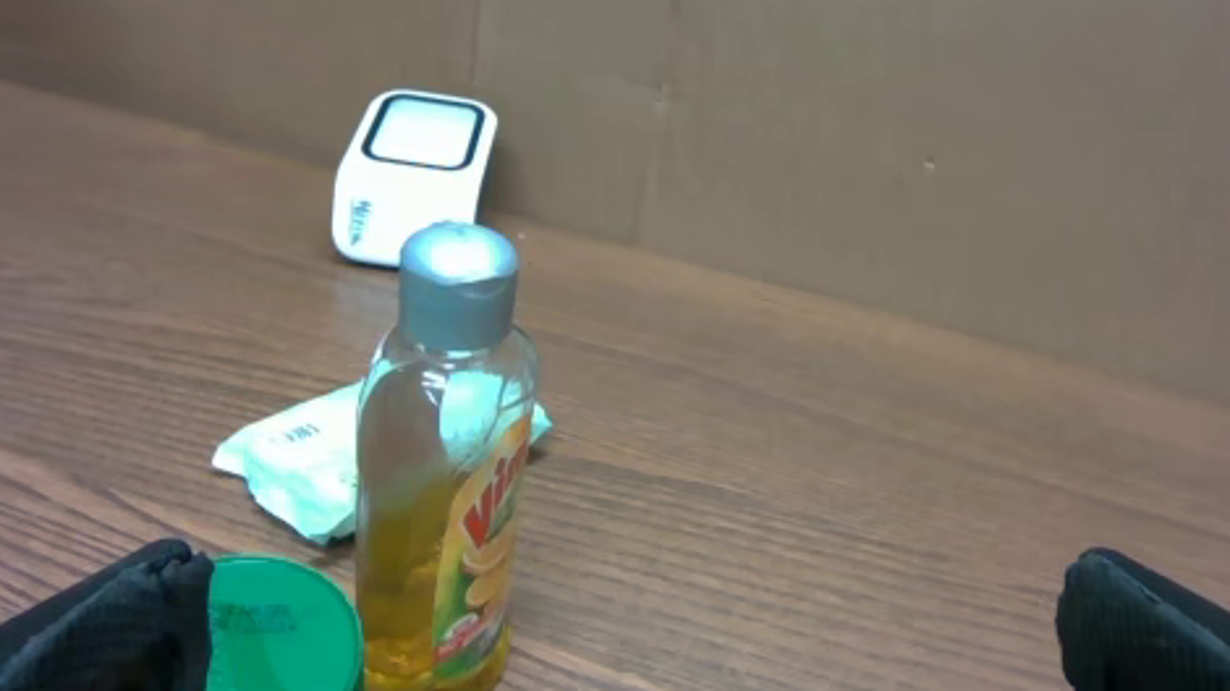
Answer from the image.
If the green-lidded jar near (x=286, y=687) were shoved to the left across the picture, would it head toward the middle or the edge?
the edge
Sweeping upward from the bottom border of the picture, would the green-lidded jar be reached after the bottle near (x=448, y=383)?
no
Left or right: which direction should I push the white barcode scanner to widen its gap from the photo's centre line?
left
